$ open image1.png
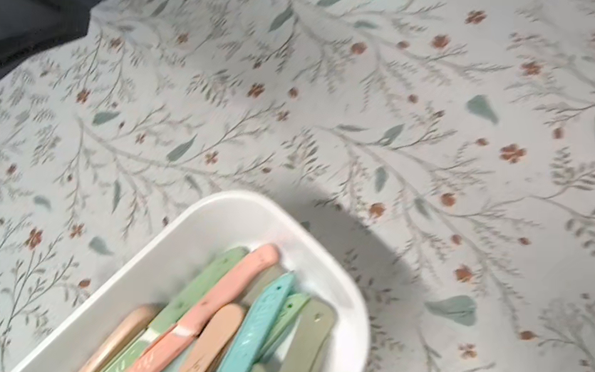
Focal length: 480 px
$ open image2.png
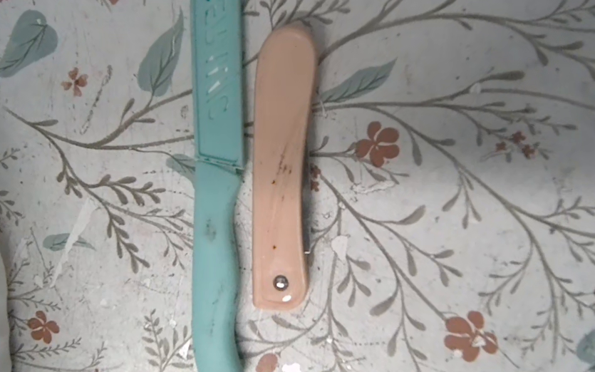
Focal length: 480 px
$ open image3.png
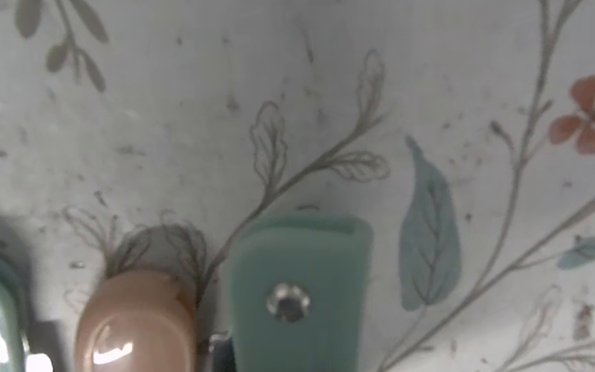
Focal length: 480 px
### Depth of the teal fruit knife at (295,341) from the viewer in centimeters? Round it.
8

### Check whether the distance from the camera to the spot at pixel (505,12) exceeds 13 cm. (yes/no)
no

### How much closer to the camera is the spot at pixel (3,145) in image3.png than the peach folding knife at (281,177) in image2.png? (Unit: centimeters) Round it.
10

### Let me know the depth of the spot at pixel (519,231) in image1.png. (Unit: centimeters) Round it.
34

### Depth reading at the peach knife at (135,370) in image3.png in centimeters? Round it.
9

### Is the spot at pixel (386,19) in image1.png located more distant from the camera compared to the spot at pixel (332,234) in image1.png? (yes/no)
yes

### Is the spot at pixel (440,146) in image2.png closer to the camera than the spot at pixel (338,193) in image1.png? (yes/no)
yes

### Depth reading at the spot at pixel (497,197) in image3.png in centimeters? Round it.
9

